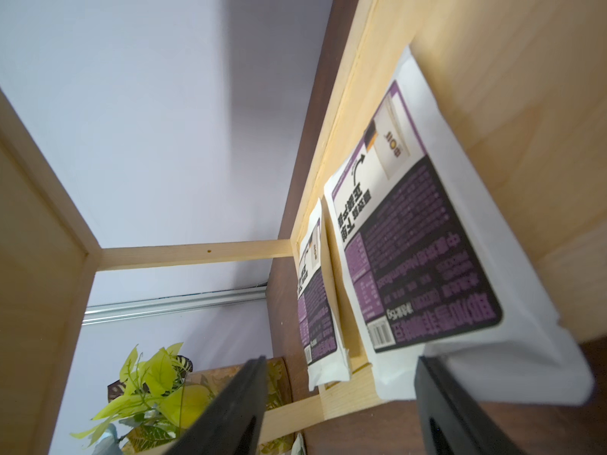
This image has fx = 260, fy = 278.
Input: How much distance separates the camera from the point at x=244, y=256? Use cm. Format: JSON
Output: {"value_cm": 30}
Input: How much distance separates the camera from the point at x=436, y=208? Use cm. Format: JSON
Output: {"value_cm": 9}
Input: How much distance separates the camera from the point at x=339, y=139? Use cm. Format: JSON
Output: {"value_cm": 18}
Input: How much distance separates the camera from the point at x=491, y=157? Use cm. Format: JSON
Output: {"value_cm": 8}
